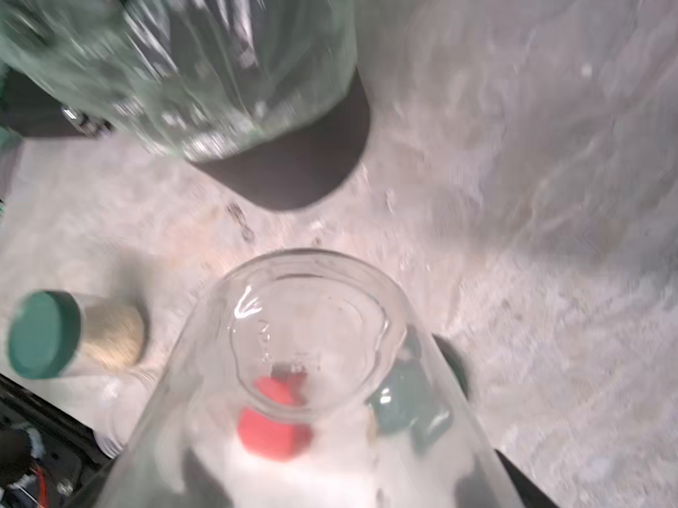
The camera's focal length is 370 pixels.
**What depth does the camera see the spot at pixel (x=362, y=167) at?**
38.6 centimetres

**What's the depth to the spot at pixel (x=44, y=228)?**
50.9 centimetres

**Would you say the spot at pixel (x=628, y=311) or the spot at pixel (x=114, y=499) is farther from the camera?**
the spot at pixel (x=628, y=311)

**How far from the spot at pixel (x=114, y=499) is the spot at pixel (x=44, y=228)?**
58.5 centimetres

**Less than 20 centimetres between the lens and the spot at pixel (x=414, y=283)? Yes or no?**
no

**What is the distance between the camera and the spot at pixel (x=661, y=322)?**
29.4 centimetres

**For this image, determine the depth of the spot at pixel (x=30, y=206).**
52.8 centimetres

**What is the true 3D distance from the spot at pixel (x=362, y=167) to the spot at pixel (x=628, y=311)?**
24.6 centimetres

